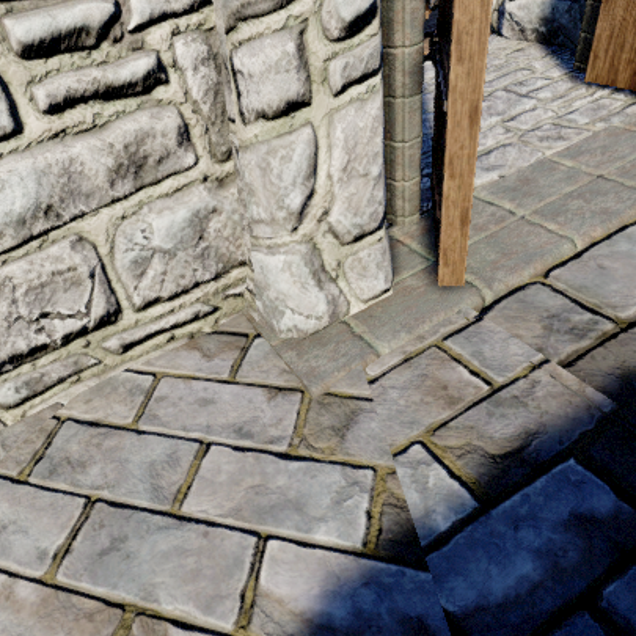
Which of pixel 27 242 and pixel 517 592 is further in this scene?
pixel 27 242

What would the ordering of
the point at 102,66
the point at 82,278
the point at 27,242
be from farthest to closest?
the point at 82,278, the point at 27,242, the point at 102,66

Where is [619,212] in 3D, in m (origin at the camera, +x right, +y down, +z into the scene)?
(1.33, -0.47, 2.40)

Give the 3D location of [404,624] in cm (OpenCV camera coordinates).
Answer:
(21, 75, 127)

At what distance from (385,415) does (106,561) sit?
98 cm

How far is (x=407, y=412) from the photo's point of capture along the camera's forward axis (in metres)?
1.75

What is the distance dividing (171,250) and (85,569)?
109 centimetres

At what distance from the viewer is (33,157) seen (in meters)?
1.42

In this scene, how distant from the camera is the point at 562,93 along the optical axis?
3.50 metres

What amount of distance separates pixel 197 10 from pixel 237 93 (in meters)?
0.26

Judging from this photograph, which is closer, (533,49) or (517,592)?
(517,592)

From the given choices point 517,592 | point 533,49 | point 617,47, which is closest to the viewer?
point 517,592

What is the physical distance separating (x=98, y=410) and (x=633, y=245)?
2302 millimetres

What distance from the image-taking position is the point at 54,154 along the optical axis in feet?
4.76

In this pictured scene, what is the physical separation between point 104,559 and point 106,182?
1.17 m

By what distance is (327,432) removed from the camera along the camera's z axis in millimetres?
1715

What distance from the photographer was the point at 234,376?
6.36ft

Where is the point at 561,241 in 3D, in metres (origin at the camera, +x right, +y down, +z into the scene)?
(1.04, -0.33, 2.30)

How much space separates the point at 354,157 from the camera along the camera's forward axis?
1761mm

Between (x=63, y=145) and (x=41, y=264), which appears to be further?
(x=41, y=264)

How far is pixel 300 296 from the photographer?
1.95 meters

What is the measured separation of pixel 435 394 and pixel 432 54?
1.38 metres

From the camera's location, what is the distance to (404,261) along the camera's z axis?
2.31 meters
